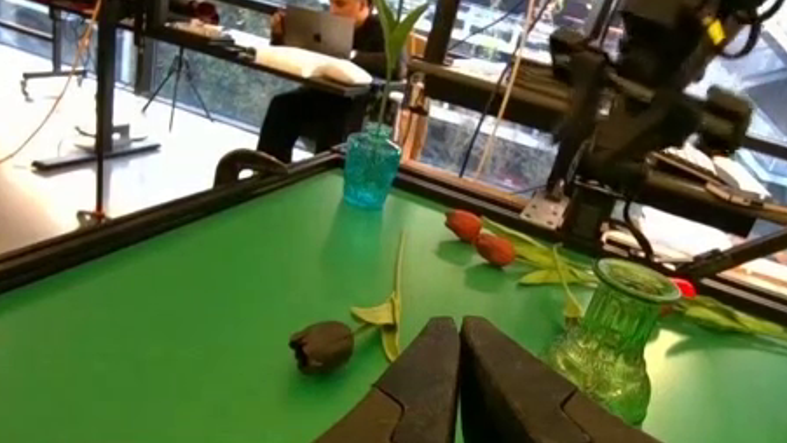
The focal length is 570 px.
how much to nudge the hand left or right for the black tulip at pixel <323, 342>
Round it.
7 cm to the left, approximately.
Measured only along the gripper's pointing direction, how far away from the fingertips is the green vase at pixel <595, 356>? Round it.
20 cm or so.
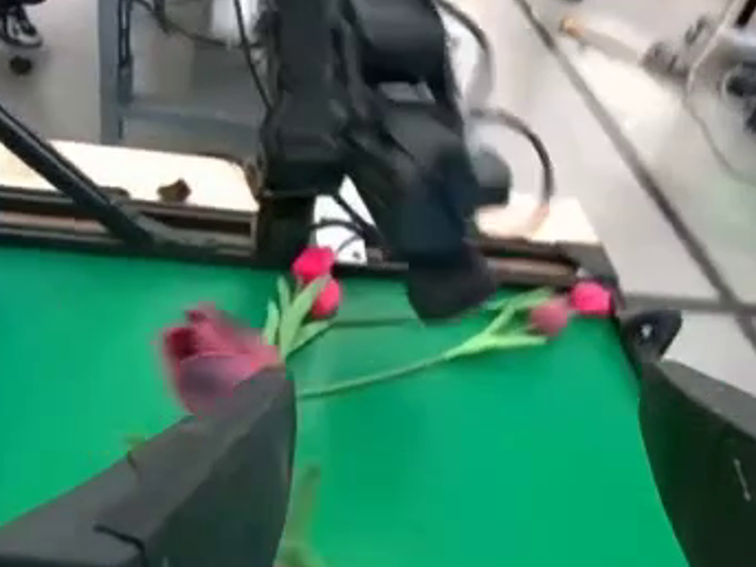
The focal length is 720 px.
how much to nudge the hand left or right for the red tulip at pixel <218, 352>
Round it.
6 cm to the left, approximately.
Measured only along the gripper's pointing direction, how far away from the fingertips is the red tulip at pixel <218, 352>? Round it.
11 cm or so.
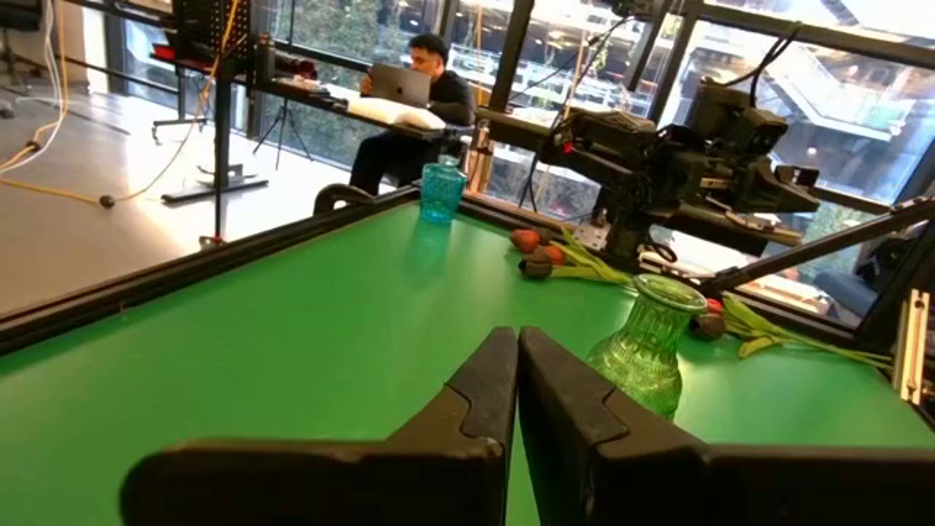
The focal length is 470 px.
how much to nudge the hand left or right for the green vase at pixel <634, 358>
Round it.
11 cm to the right, approximately.
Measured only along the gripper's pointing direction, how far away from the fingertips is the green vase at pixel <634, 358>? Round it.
20 cm or so.
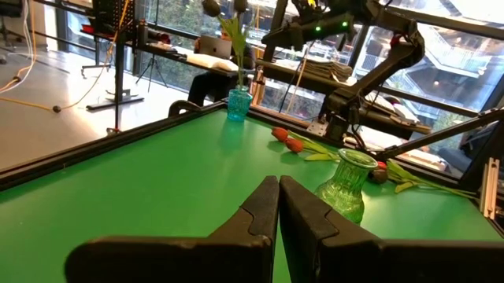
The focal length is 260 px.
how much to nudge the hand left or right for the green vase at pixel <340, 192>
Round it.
10 cm to the right, approximately.
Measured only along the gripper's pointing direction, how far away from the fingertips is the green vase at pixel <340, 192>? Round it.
20 cm or so.
